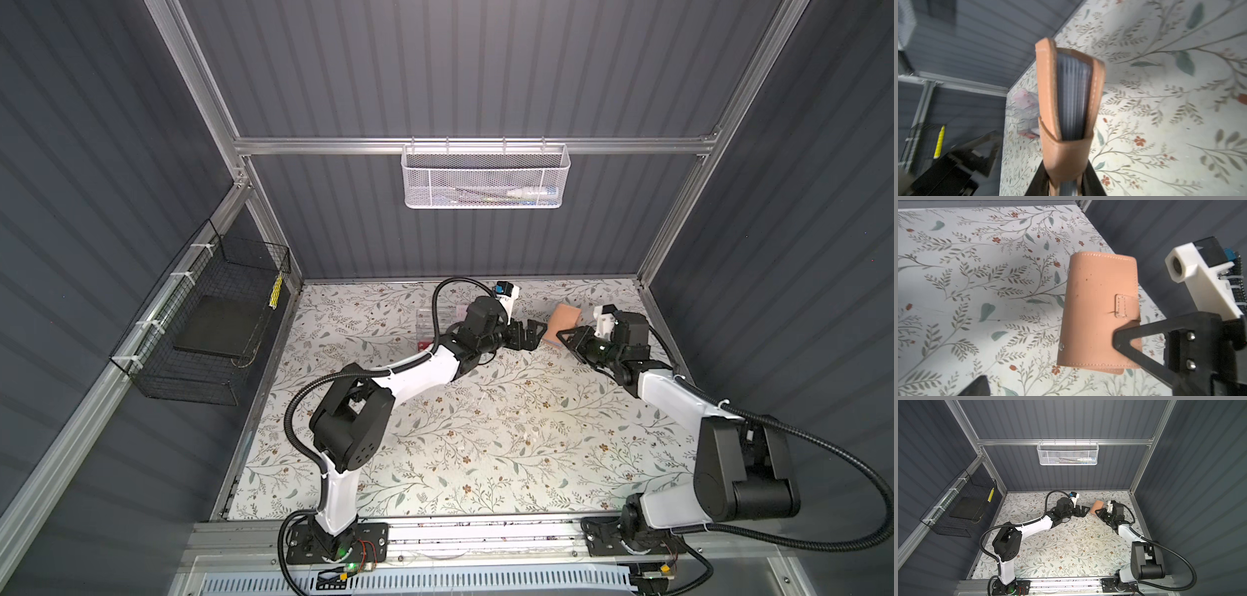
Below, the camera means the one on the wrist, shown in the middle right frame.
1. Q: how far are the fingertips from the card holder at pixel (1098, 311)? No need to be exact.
9 cm
